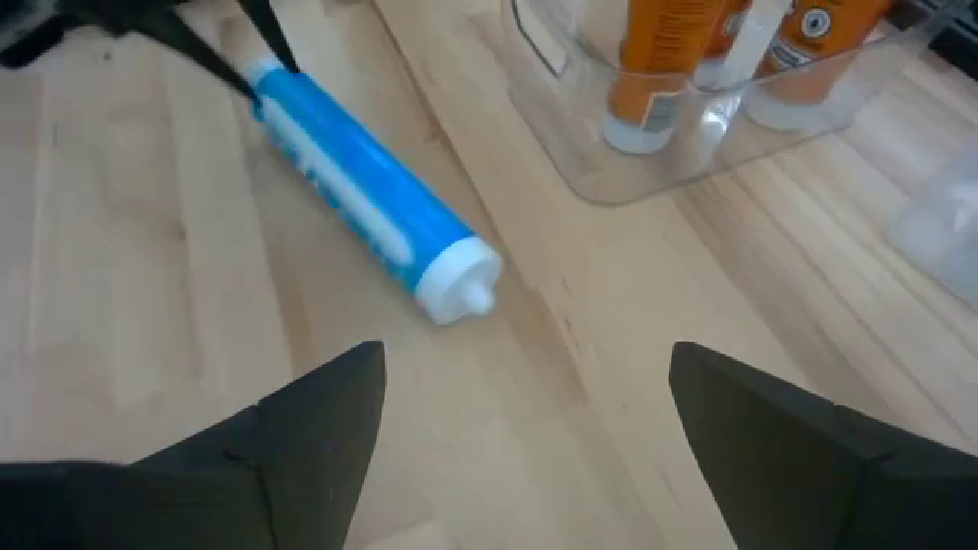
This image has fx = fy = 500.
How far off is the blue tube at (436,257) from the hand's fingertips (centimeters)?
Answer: 13.8 centimeters, roughly.
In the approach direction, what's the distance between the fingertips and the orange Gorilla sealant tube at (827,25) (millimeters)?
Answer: 221 millimeters.
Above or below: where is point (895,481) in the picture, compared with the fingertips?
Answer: In the picture, point (895,481) is below the fingertips.
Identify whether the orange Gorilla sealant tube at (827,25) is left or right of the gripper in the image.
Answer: Right!
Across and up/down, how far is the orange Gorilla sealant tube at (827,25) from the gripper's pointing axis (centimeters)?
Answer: Move the gripper 18.7 centimeters right and 9.3 centimeters up.
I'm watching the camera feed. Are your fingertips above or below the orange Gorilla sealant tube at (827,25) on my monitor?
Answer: In the picture, the fingertips are below the orange Gorilla sealant tube at (827,25).
